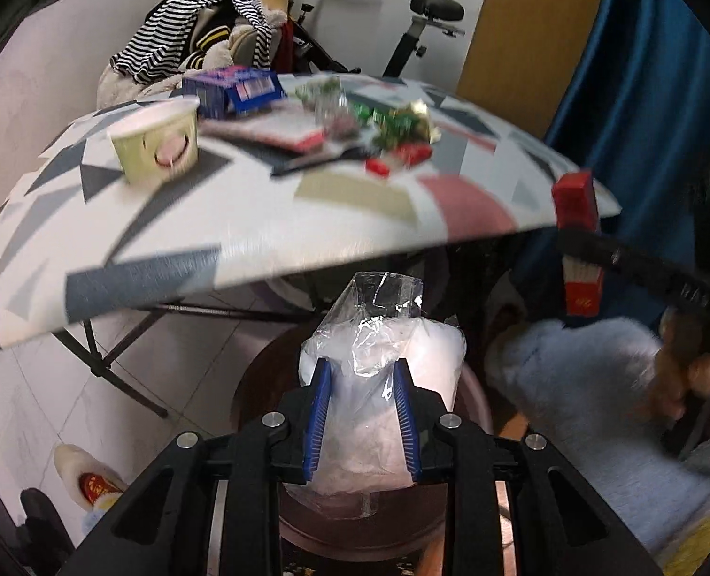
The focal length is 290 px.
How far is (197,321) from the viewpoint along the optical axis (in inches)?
25.62

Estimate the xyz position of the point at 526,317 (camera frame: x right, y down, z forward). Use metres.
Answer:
(0.475, 0.082, 0.697)

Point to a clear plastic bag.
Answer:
[385, 354]

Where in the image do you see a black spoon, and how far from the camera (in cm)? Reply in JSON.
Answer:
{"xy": [315, 160], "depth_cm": 22.5}

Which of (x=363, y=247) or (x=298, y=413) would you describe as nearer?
(x=298, y=413)

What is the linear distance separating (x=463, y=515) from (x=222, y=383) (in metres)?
0.633

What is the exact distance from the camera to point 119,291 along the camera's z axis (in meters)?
0.126

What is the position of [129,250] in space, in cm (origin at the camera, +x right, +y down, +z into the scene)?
(-14.2, -2.4, 14.0)

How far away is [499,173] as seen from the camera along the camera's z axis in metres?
0.275

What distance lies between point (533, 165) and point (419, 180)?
242mm

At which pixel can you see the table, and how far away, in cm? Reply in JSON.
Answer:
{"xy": [221, 242], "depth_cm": 15.5}

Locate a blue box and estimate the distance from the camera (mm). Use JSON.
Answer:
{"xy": [233, 89], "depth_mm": 220}

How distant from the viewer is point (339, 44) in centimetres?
105.5

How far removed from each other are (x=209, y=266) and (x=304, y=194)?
0.272 feet

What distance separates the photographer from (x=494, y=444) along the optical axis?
68 millimetres

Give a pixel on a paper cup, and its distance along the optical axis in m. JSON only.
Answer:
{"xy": [153, 139], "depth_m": 0.153}

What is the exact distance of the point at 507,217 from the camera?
22.8 centimetres

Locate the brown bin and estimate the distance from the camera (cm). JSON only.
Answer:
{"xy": [263, 382], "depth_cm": 27.9}

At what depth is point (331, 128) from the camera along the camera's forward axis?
9.60 inches

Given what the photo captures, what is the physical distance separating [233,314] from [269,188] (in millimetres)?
189

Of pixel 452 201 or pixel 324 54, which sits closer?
pixel 452 201

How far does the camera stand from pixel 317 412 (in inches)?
3.40

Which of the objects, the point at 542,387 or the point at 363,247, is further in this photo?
the point at 542,387
